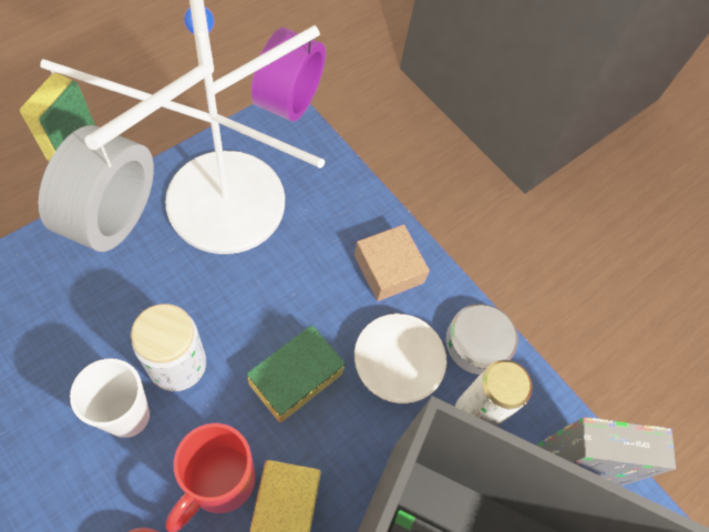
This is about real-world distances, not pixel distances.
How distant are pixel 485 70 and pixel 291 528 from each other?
4.581ft

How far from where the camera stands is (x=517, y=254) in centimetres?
184.1

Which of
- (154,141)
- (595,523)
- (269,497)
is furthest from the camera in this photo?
(154,141)

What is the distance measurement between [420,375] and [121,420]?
351mm

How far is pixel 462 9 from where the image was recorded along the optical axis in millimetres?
1717

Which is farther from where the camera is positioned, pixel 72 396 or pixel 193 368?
pixel 193 368

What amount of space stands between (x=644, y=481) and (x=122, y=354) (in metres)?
0.64

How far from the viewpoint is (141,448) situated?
29.74 inches

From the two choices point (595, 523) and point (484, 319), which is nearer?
point (595, 523)

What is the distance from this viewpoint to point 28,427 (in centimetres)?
75.4

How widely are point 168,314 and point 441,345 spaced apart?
32.3cm

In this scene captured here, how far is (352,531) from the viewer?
2.421ft

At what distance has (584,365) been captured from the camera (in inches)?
67.51

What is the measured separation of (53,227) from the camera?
0.60m

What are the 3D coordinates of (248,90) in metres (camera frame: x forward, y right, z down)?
(2.003, -0.319, -0.530)

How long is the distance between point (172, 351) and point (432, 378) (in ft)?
1.02

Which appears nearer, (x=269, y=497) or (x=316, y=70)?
(x=269, y=497)

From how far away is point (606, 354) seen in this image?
1.73 m

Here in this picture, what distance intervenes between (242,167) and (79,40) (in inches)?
55.67

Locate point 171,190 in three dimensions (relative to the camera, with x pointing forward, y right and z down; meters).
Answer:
(0.891, -0.246, -0.102)

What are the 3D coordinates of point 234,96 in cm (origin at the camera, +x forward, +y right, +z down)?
(198.7, -36.0, -50.6)

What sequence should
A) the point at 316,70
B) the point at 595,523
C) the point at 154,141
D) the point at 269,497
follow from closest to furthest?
the point at 595,523
the point at 269,497
the point at 316,70
the point at 154,141

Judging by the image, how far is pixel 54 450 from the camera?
74.5cm
